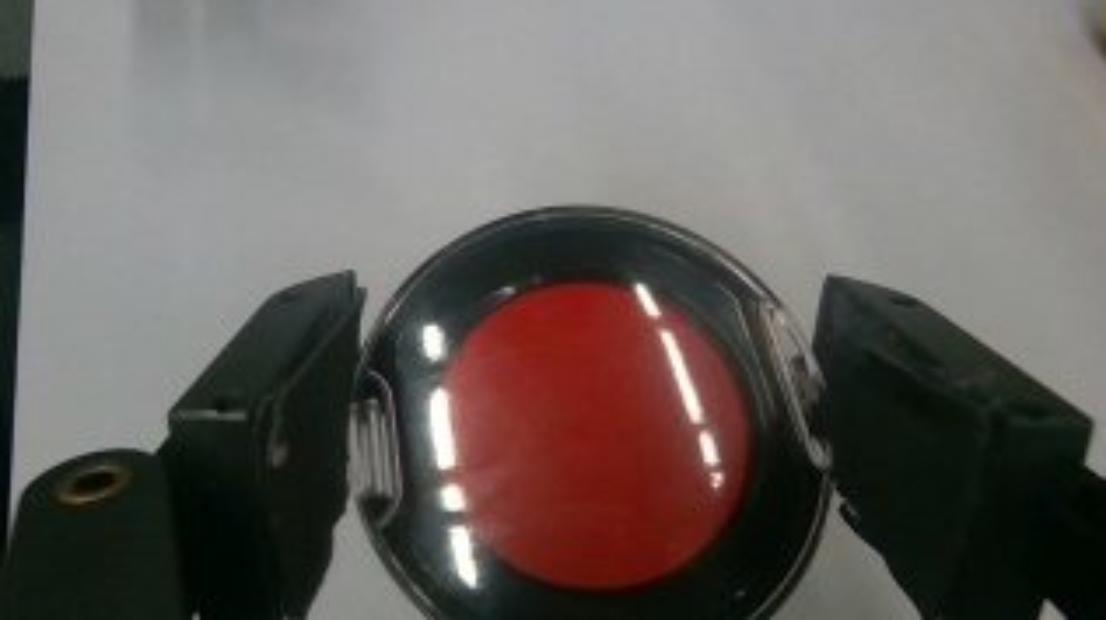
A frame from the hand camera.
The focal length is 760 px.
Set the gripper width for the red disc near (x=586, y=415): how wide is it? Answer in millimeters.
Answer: I'd put it at 32 millimeters.
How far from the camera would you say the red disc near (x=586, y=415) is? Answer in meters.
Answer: Maybe 0.080 meters.
